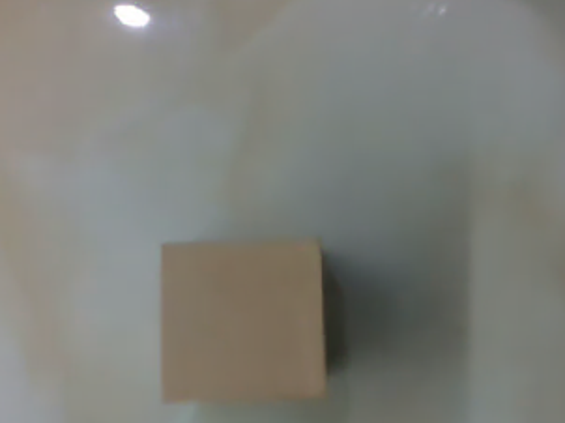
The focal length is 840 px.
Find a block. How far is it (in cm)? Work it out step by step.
Position in the image: (244, 300)
Opposite edges: (161, 321), (322, 321)
Span in pixels = 322 - 161 = 161 px
Actual span: about 5.8 cm
Depth = focal length * actual span / span in pixels = 840 * 5.8 / 161 = 30.3 cm
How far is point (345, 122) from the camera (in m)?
0.371
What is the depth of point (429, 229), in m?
0.369
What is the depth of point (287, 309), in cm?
30.5
